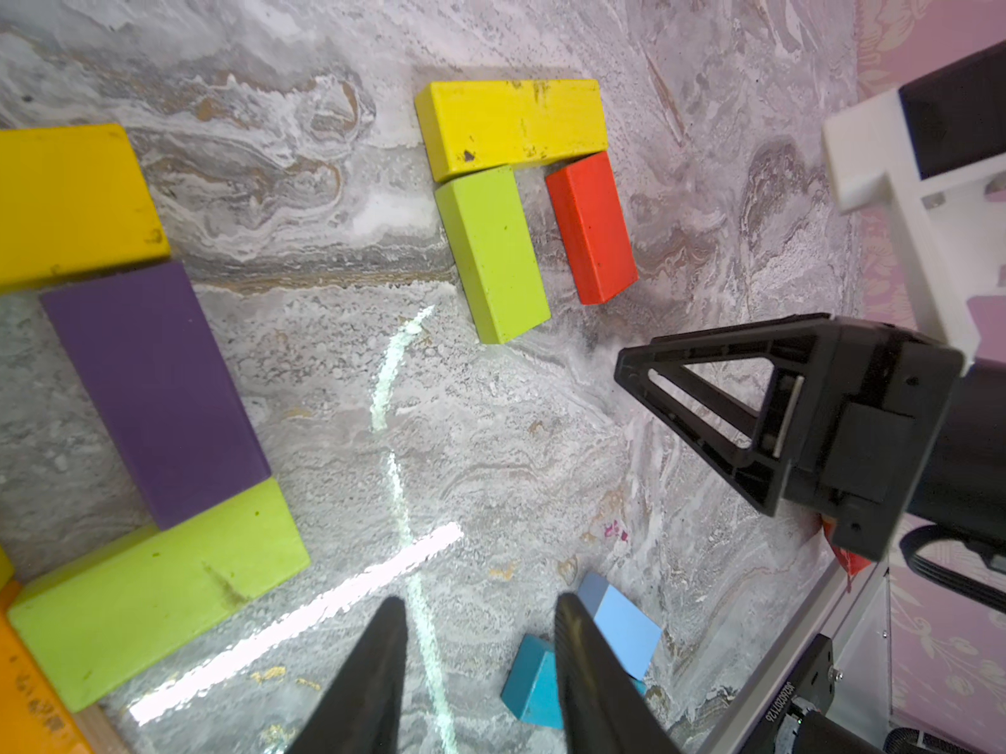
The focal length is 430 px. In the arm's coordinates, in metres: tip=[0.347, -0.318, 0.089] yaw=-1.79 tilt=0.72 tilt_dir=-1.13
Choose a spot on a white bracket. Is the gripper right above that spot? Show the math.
White bracket: pixel (905, 191)
Going straight down, the gripper lands at: (365, 511)
Error right in the image ≈ 0.141 m
Error up in the image ≈ 0.103 m
Image right, in the arm's axes = (cos(yaw), sin(yaw)) = (cos(-1.79), sin(-1.79)) = (-0.217, -0.976)
Image up, in the arm's axes = (-sin(yaw), cos(yaw)) = (0.976, -0.217)
Move = error right · image right + error up · image up = 0.141 · (-0.217, -0.976) + 0.103 · (0.976, -0.217) = (0.070, -0.160) m
Target = tip + move = (0.347, -0.318) + (0.070, -0.160) = (0.417, -0.478) m
Distance to move = √(0.070² + (-0.160)²) = 0.175 m
Lined up (within 0.02 m)? 0.175 ≥ 0.02, so no
